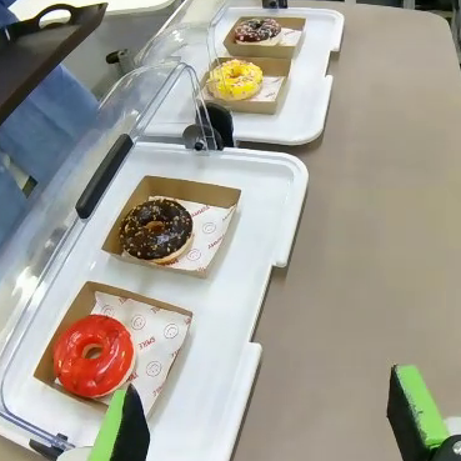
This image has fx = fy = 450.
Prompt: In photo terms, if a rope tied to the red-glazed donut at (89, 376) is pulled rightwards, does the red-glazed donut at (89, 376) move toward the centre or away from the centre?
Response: Toward the centre

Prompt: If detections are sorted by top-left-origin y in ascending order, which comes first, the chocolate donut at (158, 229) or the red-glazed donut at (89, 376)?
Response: The chocolate donut

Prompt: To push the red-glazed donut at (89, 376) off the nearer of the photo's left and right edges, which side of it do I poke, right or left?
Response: Right

